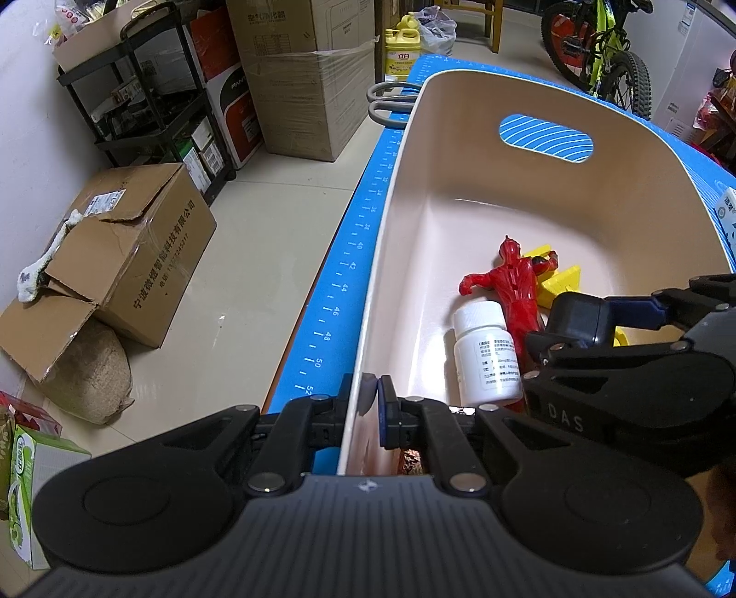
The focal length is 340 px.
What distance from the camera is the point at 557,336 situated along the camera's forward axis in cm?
16.3

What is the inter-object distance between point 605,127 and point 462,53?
1666mm

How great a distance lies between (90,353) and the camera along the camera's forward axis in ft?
1.808

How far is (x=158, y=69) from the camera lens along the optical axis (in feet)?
2.096

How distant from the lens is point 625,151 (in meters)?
0.196

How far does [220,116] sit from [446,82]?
857mm

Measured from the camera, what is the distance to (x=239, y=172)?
97.8 centimetres

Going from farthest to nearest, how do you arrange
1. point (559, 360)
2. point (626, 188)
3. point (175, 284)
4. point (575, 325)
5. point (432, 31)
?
point (432, 31)
point (175, 284)
point (626, 188)
point (575, 325)
point (559, 360)

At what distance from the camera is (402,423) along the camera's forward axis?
9.6cm

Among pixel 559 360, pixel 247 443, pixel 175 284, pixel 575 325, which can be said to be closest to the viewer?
pixel 247 443

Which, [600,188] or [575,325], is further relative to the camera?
[600,188]

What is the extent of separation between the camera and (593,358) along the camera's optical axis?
0.110 metres

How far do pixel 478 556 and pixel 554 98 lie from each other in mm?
270

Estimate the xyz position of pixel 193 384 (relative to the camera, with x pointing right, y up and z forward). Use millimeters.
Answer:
(-394, -186, 674)

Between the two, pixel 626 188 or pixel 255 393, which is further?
pixel 255 393

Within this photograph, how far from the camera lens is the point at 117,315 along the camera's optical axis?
557 millimetres

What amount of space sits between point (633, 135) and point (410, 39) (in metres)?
1.247

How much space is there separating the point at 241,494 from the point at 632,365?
127 millimetres

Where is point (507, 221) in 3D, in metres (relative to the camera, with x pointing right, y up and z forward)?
(0.118, 0.069, 0.275)

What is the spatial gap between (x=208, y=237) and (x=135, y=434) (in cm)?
54.3

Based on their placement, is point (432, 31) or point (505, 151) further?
point (432, 31)

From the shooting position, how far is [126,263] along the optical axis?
1.837 feet

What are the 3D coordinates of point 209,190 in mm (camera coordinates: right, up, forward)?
(-471, 324, 889)
